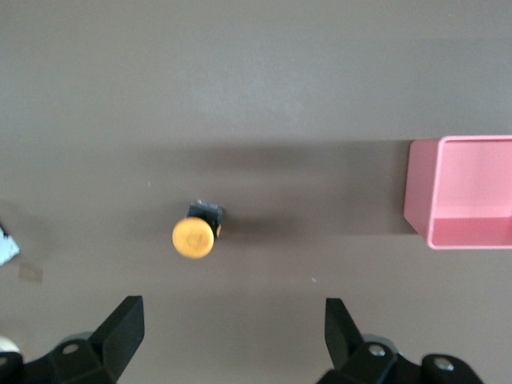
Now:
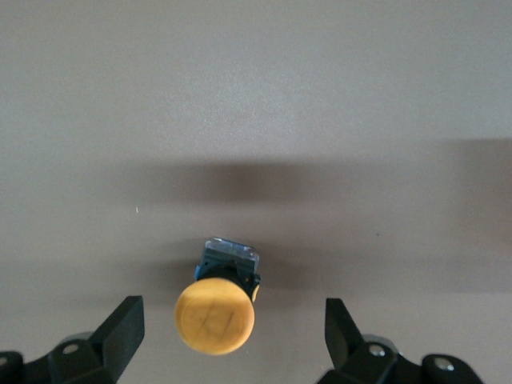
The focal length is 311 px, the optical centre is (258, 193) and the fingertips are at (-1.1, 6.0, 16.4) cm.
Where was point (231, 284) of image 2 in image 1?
[201, 221]
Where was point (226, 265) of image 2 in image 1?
[201, 214]
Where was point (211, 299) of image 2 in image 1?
[190, 228]
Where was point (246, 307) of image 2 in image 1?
[208, 232]
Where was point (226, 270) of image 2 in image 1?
[200, 216]
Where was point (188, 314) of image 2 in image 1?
[179, 235]
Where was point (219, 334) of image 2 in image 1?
[195, 246]
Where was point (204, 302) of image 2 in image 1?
[187, 229]
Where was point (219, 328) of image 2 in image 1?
[195, 243]
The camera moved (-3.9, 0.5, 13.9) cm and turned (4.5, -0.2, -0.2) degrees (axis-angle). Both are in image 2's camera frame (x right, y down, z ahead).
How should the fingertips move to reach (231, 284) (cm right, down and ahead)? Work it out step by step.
Same point in image 1: (201, 221)
Lens distortion: small
Without the rotation = (201, 221) rotated by (-4.5, 0.2, 0.2) degrees = (201, 246)
Shift in y = 246 - 284 = -38 px
Pixels from centre = 246 - 193 = 53 px
Depth = (focal length * move down - pixels from centre * move ahead) / shift = (311 * 0.5 - 53 * 13.9) / (-38) = (155.5 - 736.7) / (-38) = -581.2 / (-38) = 15.3 cm
Right of the camera = (x - centre x) * depth / focal length = (231 - 258) * 15.3 / 311 = -1.3 cm
Down from the camera = (y - centre y) * depth / focal length = (284 - 193) * 15.3 / 311 = 4.5 cm
From the fingertips = (right, down, depth) - fingertips = (-1.3, 4.5, 15.3) - (-1.1, 6.0, 16.4) = (-0.2, -1.5, -1.1) cm
Between the fingers? maybe
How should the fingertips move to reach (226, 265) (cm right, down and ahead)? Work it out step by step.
Same point in image 1: (201, 214)
Lens distortion: small
Without the rotation = (201, 214) rotated by (-4.5, 0.2, 0.2) degrees = (202, 238)
Shift in y = 238 - 265 = -27 px
Pixels from centre = 238 - 193 = 45 px
Depth = (focal length * move down - pixels from centre * move ahead) / shift = (311 * 0.5 - 45 * 13.9) / (-27) = (155.5 - 625.5) / (-27) = -470 / (-27) = 17.4 cm
Right of the camera = (x - centre x) * depth / focal length = (226 - 258) * 17.4 / 311 = -1.8 cm
Down from the camera = (y - centre y) * depth / focal length = (265 - 193) * 17.4 / 311 = 4.0 cm
From the fingertips = (right, down, depth) - fingertips = (-1.8, 4.0, 17.4) - (-1.1, 6.0, 16.4) = (-0.7, -2.0, 1.0) cm
Between the fingers? no
